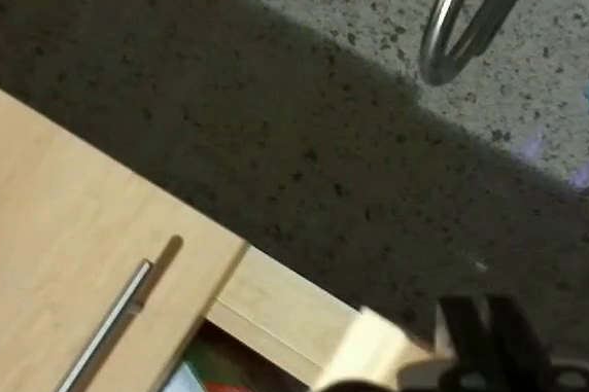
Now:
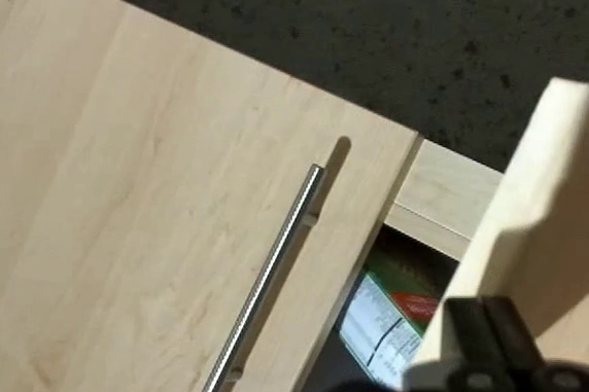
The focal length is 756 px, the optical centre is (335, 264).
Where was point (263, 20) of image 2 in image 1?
[119, 97]
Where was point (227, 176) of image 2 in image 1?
[58, 256]
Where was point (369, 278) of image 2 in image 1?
[186, 367]
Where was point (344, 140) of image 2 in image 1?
[177, 239]
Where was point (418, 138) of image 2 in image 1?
[245, 245]
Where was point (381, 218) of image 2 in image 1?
[203, 314]
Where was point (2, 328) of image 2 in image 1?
out of view
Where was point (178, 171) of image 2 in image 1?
[9, 245]
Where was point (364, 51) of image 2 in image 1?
[213, 142]
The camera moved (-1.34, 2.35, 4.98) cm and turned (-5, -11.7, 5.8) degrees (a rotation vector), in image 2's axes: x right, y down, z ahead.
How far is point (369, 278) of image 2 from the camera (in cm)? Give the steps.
Same point in image 1: (186, 367)
Lens distortion: small
Without the rotation = (186, 367) rotated by (5, 11.7, -5.8) degrees = (350, 306)
Shift in y = 306 - 278 = 28 px
Pixels from centre = 306 - 264 = 42 px
Depth = (focal length * move down - pixels from centre * move ahead) / shift = (756 * 2.35 - 42 * 4.98) / 28 = (1776.6 - 209.16) / 28 = 1567.44 / 28 = 56.0 cm
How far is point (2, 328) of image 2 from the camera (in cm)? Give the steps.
Same point in image 1: out of view, so can't triangulate
Depth by eye: about 63.2 cm
